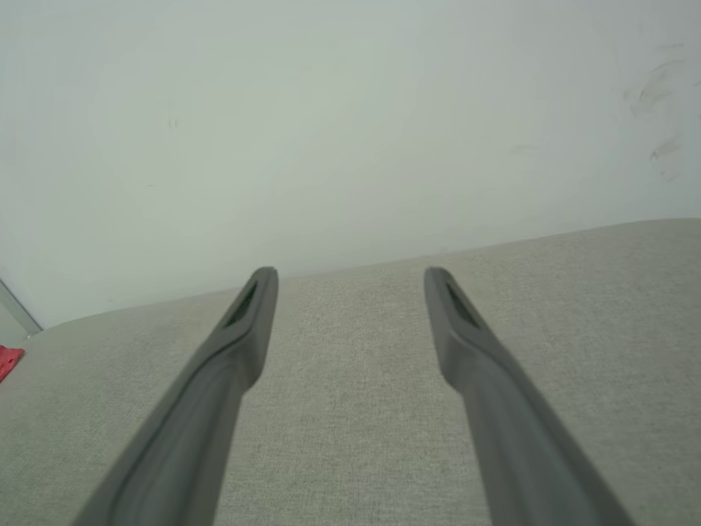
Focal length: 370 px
Input: What distance is the spot at pixel x=623, y=113 from the camera at (inches)? Digits only.
Output: 20.6
Input: What distance is the spot at pixel x=86, y=404 from the camera at (inches)? Digits only.
Output: 15.4
Input: What distance is the spot at pixel x=368, y=359 from the camera at (inches)? Digits only.
Output: 13.1
Input: What distance is the spot at pixel x=242, y=183 from the camera at (inches)? Digits only.
Output: 25.8
Input: What distance is the spot at pixel x=444, y=40 from the camera at (inches)? Digits only.
Output: 20.0
Input: What distance is the spot at pixel x=64, y=155 from the camera at (inches)? Digits only.
Output: 26.6
Input: Distance from camera to the spot at pixel x=194, y=254: does it exceed 20 inches? (yes/no)
Output: yes
Input: Kindly provide the distance between the spot at pixel x=194, y=254 and the spot at pixel x=368, y=359. Use inches. Digits only.
Output: 21.7
